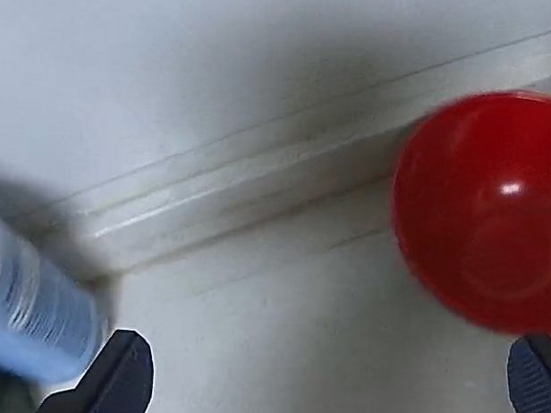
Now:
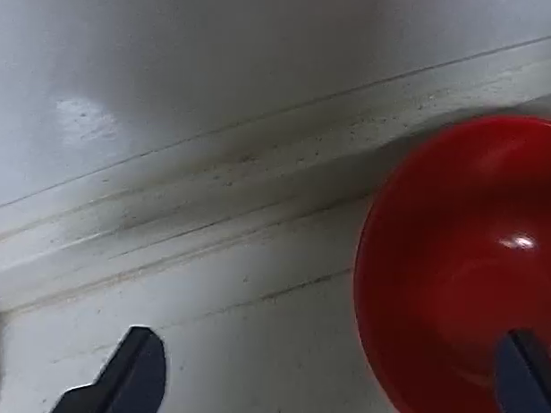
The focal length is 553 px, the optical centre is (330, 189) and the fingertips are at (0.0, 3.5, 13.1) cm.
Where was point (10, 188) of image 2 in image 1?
[138, 158]
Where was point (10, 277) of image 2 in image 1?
[131, 231]
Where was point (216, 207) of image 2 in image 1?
[290, 175]
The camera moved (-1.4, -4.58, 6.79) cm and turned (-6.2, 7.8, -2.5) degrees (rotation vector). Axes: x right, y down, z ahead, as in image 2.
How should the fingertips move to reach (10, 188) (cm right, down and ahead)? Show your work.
Match in image 1: (138, 158)
Lens distortion: large, but it mostly cancels out here
Corrected for the turn = (138, 158) rotated by (6.2, -7.8, 2.5) degrees = (49, 83)
Disparity in y = 83 - 188 = -105 px
Pixels from centre = 83 - 189 = -106 px
Depth = (focal length · move down - pixels from centre · move ahead) / disparity = (553 · (-4.58) - (-106) · 6.79) / (-105) = (-2532.74 - (-719.74)) / (-105) = -1813 / (-105) = 17.3 cm
Right of the camera ≈ -11.4 cm
Down from the camera ≈ -0.1 cm
Offset = (right, down, depth) - fingertips = (-11.4, -0.1, 17.3) - (0.0, 3.5, 13.1) = (-11.4, -3.6, 4.2) cm
Is that point where the fingertips would close? no
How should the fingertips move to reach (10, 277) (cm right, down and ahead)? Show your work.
Match in image 1: (131, 231)
Lens distortion: too large to triangulate
Estimated depth ≈ 19.0 cm
Right of the camera ≈ -12.6 cm
Down from the camera ≈ 3.5 cm
Offset = (right, down, depth) - fingertips = (-12.6, 3.5, 19.0) - (0.0, 3.5, 13.1) = (-12.6, 0.0, 5.9) cm
Is that point where the fingertips would close? no
